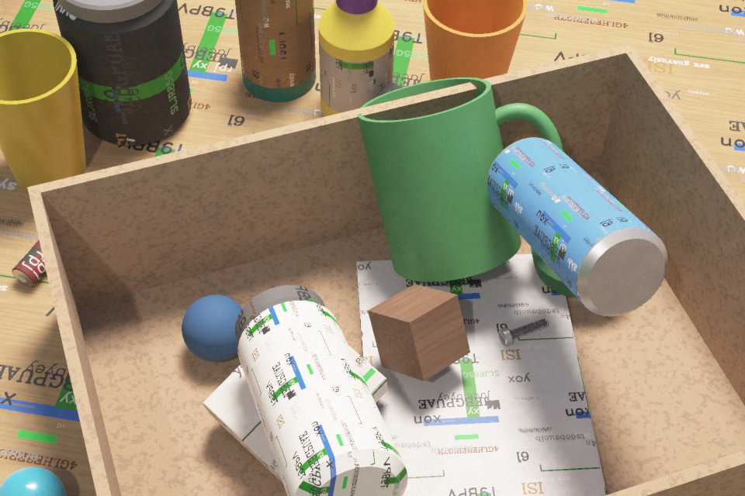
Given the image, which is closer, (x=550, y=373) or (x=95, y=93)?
(x=550, y=373)

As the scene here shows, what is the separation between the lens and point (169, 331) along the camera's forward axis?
2.563 ft

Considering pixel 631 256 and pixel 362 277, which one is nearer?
pixel 631 256

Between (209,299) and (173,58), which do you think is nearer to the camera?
(209,299)

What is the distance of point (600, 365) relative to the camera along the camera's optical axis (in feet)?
2.524

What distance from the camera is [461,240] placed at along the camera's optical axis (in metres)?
0.733

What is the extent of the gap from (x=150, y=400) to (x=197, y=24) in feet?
1.187

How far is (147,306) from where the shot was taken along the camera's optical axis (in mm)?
793

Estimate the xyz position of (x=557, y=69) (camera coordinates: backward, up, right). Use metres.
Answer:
(-0.773, 0.117, 0.121)

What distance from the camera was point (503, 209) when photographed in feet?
2.318

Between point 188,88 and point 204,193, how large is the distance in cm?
17.2

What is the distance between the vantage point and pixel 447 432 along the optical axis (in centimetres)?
72.4

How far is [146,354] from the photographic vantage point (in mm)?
770

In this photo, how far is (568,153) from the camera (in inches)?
33.32

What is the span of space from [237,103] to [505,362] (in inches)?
12.26

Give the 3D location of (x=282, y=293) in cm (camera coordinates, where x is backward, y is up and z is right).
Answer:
(-67.3, -2.6, -5.1)

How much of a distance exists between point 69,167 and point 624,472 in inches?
17.17
